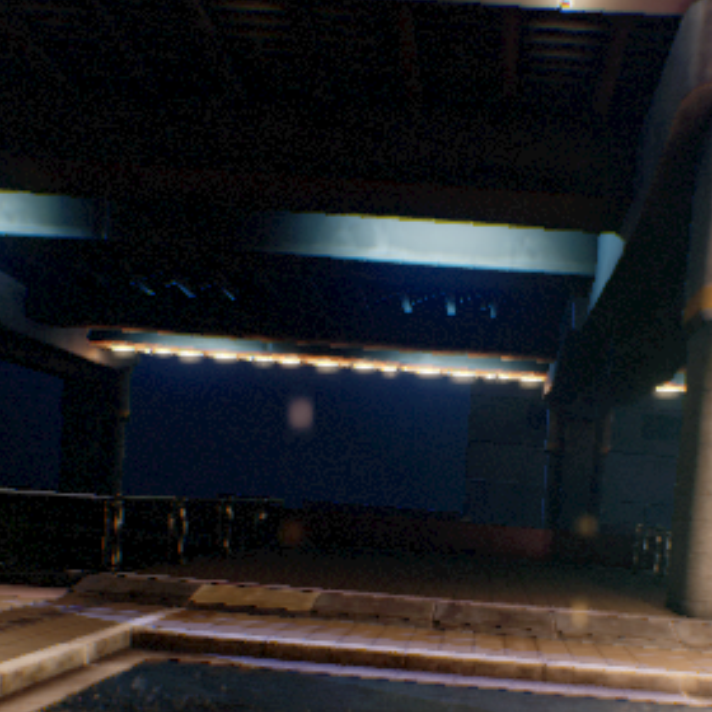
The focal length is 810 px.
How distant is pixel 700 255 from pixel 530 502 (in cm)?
4605

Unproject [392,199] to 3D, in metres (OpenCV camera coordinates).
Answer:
(0.91, -3.09, 18.16)

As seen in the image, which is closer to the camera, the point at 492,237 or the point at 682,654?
the point at 682,654

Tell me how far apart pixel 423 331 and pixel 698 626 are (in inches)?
949

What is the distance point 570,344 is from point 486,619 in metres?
20.5

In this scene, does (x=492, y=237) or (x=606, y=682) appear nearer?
(x=606, y=682)

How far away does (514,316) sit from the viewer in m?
33.1

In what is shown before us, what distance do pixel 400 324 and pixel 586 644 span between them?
82.0ft

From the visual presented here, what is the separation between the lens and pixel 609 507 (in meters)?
51.1

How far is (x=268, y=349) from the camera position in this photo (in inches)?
1582

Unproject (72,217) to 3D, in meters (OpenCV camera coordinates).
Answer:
(-7.37, -3.37, 24.27)

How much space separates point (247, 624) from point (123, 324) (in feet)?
92.4

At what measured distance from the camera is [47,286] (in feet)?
119

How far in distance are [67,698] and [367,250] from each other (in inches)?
684

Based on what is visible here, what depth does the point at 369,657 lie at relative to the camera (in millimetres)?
8201

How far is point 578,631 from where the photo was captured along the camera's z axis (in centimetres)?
973

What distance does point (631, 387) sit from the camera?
97.0 feet

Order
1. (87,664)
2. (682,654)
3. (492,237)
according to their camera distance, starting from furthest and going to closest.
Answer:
1. (492,237)
2. (682,654)
3. (87,664)

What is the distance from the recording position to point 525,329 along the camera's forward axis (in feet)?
108

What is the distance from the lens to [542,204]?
17325 mm

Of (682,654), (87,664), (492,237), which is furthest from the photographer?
(492,237)

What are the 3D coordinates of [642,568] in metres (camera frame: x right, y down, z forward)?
(7.15, 5.25, 18.95)
